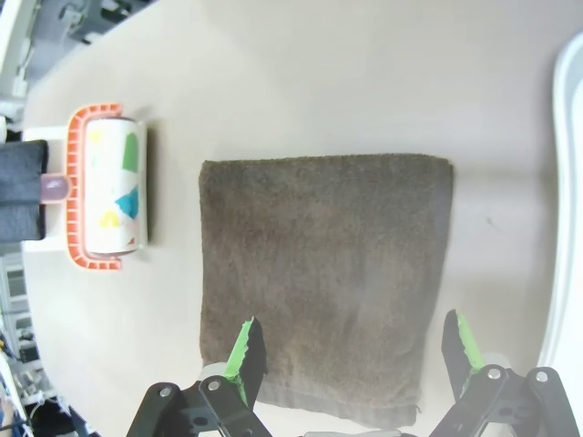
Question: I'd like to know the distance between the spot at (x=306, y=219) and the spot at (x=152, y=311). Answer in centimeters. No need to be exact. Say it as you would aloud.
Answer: eighteen centimetres

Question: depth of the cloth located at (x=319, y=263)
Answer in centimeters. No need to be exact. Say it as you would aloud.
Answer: eighteen centimetres

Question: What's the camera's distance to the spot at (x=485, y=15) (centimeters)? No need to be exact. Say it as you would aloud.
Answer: thirteen centimetres

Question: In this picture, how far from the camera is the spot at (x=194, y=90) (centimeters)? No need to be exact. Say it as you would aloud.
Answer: twenty-three centimetres

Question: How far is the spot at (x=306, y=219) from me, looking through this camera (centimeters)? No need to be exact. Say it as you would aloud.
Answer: eighteen centimetres

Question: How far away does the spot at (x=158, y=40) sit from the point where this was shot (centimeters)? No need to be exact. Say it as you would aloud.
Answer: twenty-five centimetres

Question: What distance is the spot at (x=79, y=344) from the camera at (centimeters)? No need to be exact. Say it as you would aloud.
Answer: thirty-eight centimetres

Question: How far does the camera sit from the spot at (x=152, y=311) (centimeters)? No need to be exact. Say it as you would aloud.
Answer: twenty-eight centimetres

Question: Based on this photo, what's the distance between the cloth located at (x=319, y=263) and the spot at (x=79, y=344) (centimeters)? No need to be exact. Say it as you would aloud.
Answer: thirty-nine centimetres

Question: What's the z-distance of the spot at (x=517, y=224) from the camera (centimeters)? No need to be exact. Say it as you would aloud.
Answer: fourteen centimetres

